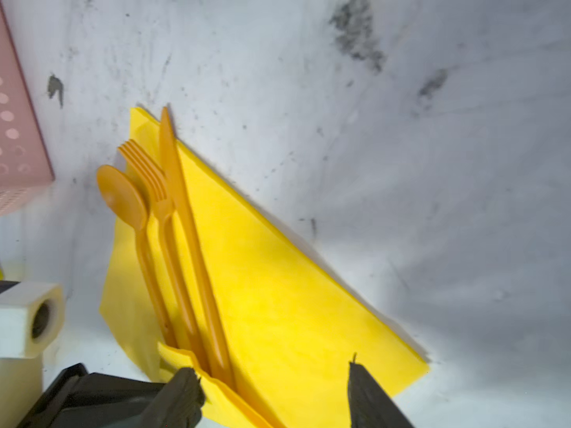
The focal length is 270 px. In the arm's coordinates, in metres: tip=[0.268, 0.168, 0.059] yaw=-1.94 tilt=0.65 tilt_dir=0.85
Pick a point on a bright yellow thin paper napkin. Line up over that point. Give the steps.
Bright yellow thin paper napkin: pixel (297, 326)
Where the gripper would land: (314, 321)
Error right in the image ≈ -0.010 m
Error up in the image ≈ -0.006 m
Image right, in the arm's axes = (cos(yaw), sin(yaw)) = (cos(-1.94), sin(-1.94)) = (-0.361, -0.933)
Image up, in the arm's axes = (-sin(yaw), cos(yaw)) = (0.933, -0.361)
Move = error right · image right + error up · image up = -0.010 · (-0.361, -0.933) + (-0.006) · (0.933, -0.361) = (-0.002, 0.011) m
New position = tip + move = (0.268, 0.168) + (-0.002, 0.011) = (0.266, 0.179) m
Length of the move = √((-0.002)² + 0.011²) = 0.011 m
Lined up already (within 0.02 m)? 0.011 < 0.02, so yes
